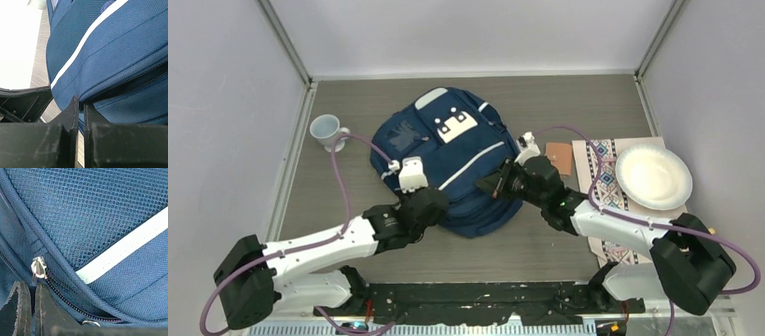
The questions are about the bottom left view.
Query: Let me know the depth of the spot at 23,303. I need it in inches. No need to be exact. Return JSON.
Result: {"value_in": 4}
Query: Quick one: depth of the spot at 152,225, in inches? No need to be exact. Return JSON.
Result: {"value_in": 6}
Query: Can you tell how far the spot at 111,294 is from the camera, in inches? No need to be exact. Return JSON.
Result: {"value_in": 6}
